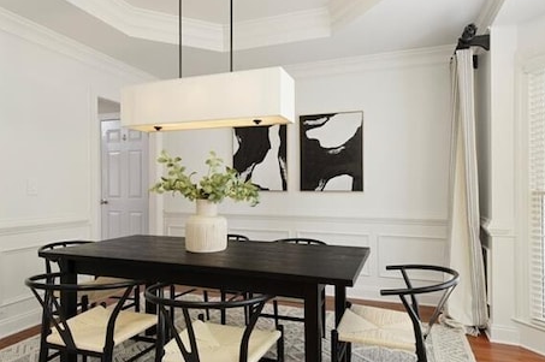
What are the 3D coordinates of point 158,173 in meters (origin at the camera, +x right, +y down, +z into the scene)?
(-1.48, -0.09, 4.94)

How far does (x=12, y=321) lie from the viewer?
10.1 ft

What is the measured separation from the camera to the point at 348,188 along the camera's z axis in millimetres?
4154

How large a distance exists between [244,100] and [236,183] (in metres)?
0.52

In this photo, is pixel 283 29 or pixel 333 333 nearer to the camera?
pixel 333 333

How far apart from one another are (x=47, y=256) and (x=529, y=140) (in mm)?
3385

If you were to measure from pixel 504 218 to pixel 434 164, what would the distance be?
1.05m

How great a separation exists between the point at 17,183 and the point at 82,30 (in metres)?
1.42

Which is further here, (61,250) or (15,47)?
(15,47)

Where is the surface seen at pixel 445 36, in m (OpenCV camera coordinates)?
(1.58, -1.32, 3.58)

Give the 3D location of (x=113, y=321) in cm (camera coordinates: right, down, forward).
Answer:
(-75, 66, 177)

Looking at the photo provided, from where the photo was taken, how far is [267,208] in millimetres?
4502

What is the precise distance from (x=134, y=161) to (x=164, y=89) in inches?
127

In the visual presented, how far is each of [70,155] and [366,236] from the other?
10.1 feet

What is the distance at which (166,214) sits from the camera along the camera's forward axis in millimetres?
5018

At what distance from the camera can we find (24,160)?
10.5ft

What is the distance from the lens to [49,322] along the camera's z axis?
186cm

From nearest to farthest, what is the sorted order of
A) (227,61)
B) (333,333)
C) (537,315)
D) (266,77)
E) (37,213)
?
(333,333)
(266,77)
(537,315)
(37,213)
(227,61)

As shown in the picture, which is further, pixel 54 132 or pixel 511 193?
pixel 54 132

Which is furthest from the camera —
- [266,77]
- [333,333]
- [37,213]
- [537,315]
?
[37,213]

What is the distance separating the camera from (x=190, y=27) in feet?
12.2

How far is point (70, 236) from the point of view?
365 cm

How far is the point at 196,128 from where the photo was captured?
2.56m
